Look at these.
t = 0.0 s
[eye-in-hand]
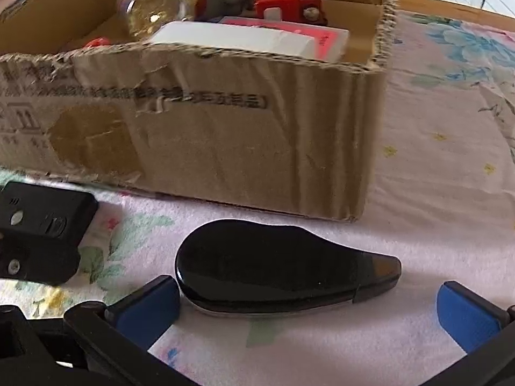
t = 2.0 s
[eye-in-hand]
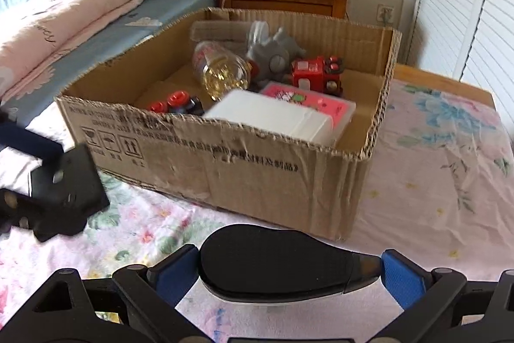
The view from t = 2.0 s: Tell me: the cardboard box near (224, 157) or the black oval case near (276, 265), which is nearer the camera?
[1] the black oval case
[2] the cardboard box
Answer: 1
